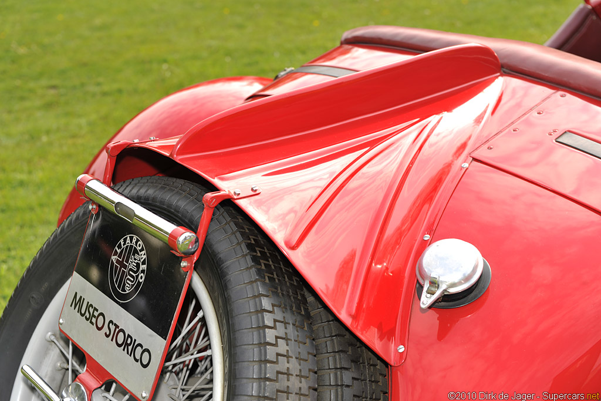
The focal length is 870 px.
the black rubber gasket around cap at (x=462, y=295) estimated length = 0.11 metres
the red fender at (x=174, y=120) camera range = 2.04 metres
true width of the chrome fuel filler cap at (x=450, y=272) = 0.11 metres
